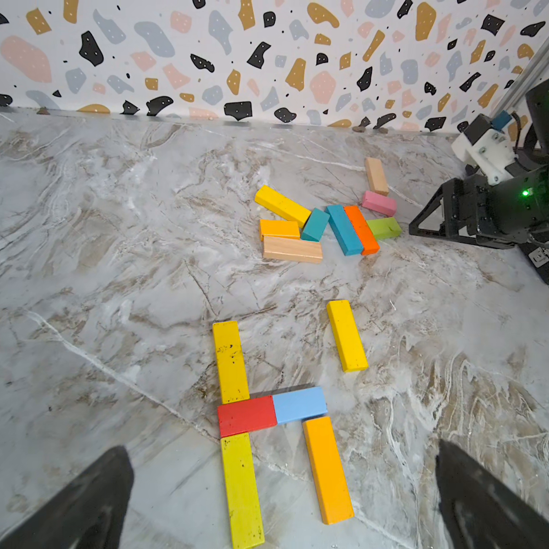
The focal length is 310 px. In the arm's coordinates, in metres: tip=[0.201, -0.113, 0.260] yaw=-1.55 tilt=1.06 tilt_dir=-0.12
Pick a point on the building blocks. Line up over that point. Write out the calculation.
Building blocks: at (241, 489)
Where the gripper would land: (220, 487)
Gap right in the picture ~ 0.019 m
Gap up in the picture ~ -0.001 m
Picture right, in the arm's axes = (cos(yaw), sin(yaw)) = (cos(-1.55), sin(-1.55)) = (0.021, -1.000)
Picture up, in the arm's axes = (-sin(yaw), cos(yaw)) = (1.000, 0.021)
Move = gap right * picture right + gap up * picture up = 0.019 * (0.021, -1.000) + (-0.001) * (1.000, 0.021) = (-0.001, -0.019) m
Goal = tip + move = (0.201, -0.113) + (-0.001, -0.019) = (0.200, -0.132) m
Length of the move = sqrt((-0.001)**2 + (-0.019)**2) = 0.019 m
Lined up already (within 0.02 m)? 0.019 < 0.02, so yes
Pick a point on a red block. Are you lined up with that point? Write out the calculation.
Red block: at (247, 416)
Where the gripper would land: (220, 487)
Gap right in the picture ~ 0.020 m
Gap up in the picture ~ 0.060 m
Picture right, in the arm's axes = (cos(yaw), sin(yaw)) = (cos(-1.55), sin(-1.55)) = (0.021, -1.000)
Picture up, in the arm's axes = (-sin(yaw), cos(yaw)) = (1.000, 0.021)
Move = gap right * picture right + gap up * picture up = 0.020 * (0.021, -1.000) + 0.060 * (1.000, 0.021) = (0.060, -0.019) m
Goal = tip + move = (0.201, -0.113) + (0.060, -0.019) = (0.261, -0.132) m
Length of the move = sqrt(0.060**2 + (-0.019)**2) = 0.063 m
Lined up (within 0.02 m)? 0.063 >= 0.02, so no
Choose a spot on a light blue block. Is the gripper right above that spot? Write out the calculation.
Light blue block: at (298, 404)
Where the gripper would land: (220, 487)
Gap right in the picture ~ 0.078 m
Gap up in the picture ~ 0.073 m
Picture right, in the arm's axes = (cos(yaw), sin(yaw)) = (cos(-1.55), sin(-1.55)) = (0.021, -1.000)
Picture up, in the arm's axes = (-sin(yaw), cos(yaw)) = (1.000, 0.021)
Move = gap right * picture right + gap up * picture up = 0.078 * (0.021, -1.000) + 0.073 * (1.000, 0.021) = (0.075, -0.076) m
Goal = tip + move = (0.201, -0.113) + (0.075, -0.076) = (0.276, -0.189) m
Length of the move = sqrt(0.075**2 + (-0.076)**2) = 0.107 m
Lined up (within 0.02 m)? 0.107 >= 0.02, so no
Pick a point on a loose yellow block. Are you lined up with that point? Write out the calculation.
Loose yellow block: at (347, 335)
Where the gripper would land: (220, 487)
Gap right in the picture ~ 0.145 m
Gap up in the picture ~ 0.158 m
Picture right, in the arm's axes = (cos(yaw), sin(yaw)) = (cos(-1.55), sin(-1.55)) = (0.021, -1.000)
Picture up, in the arm's axes = (-sin(yaw), cos(yaw)) = (1.000, 0.021)
Move = gap right * picture right + gap up * picture up = 0.145 * (0.021, -1.000) + 0.158 * (1.000, 0.021) = (0.161, -0.142) m
Goal = tip + move = (0.201, -0.113) + (0.161, -0.142) = (0.362, -0.255) m
Length of the move = sqrt(0.161**2 + (-0.142)**2) = 0.215 m
Lined up (within 0.02 m)? 0.215 >= 0.02, so no
